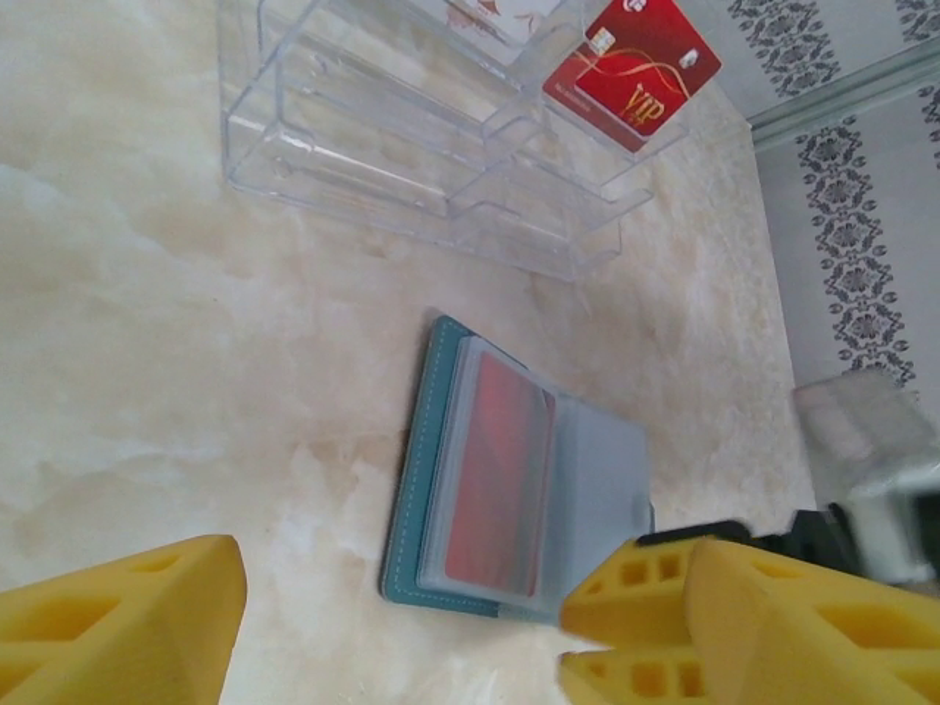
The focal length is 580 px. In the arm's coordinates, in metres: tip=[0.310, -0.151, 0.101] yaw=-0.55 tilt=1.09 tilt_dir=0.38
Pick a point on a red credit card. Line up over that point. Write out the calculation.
Red credit card: pixel (500, 478)
Going straight down, the gripper lands at: (207, 561)
Gap right in the image ≈ 0.106 m
Gap up in the image ≈ 0.032 m
Image right, in the arm's axes = (cos(yaw), sin(yaw)) = (cos(-0.55), sin(-0.55)) = (0.853, -0.523)
Image up, in the arm's axes = (-sin(yaw), cos(yaw)) = (0.523, 0.853)
Move = gap right × image right + gap up × image up = 0.106 × (0.853, -0.523) + 0.032 × (0.523, 0.853) = (0.107, -0.028) m
Target = tip + move = (0.310, -0.151) + (0.107, -0.028) = (0.417, -0.179) m
Distance to move = √(0.107² + (-0.028)²) = 0.111 m
Lined up already (within 0.02 m)? 0.111 ≥ 0.02, so no
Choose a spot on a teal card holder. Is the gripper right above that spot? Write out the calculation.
Teal card holder: pixel (416, 485)
Going straight down, the gripper lands at: (207, 561)
Gap right in the image ≈ 0.065 m
Gap up in the image ≈ 0.026 m
Image right, in the arm's axes = (cos(yaw), sin(yaw)) = (cos(-0.55), sin(-0.55)) = (0.853, -0.523)
Image up, in the arm's axes = (-sin(yaw), cos(yaw)) = (0.523, 0.853)
Move = gap right × image right + gap up × image up = 0.065 × (0.853, -0.523) + 0.026 × (0.523, 0.853) = (0.069, -0.012) m
Target = tip + move = (0.310, -0.151) + (0.069, -0.012) = (0.379, -0.163) m
Distance to move = √(0.069² + (-0.012)²) = 0.070 m
Lined up (within 0.02 m)? 0.070 ≥ 0.02, so no
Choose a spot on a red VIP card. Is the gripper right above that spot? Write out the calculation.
Red VIP card: pixel (639, 66)
Going straight down, the gripper lands at: (207, 561)
Gap right in the image ≈ 0.116 m
Gap up in the image ≈ 0.200 m
Image right, in the arm's axes = (cos(yaw), sin(yaw)) = (cos(-0.55), sin(-0.55)) = (0.853, -0.523)
Image up, in the arm's axes = (-sin(yaw), cos(yaw)) = (0.523, 0.853)
Move = gap right × image right + gap up × image up = 0.116 × (0.853, -0.523) + 0.200 × (0.523, 0.853) = (0.204, 0.110) m
Target = tip + move = (0.310, -0.151) + (0.204, 0.110) = (0.514, -0.041) m
Distance to move = √(0.204² + 0.110²) = 0.232 m
Lined up (within 0.02 m)? 0.232 ≥ 0.02, so no
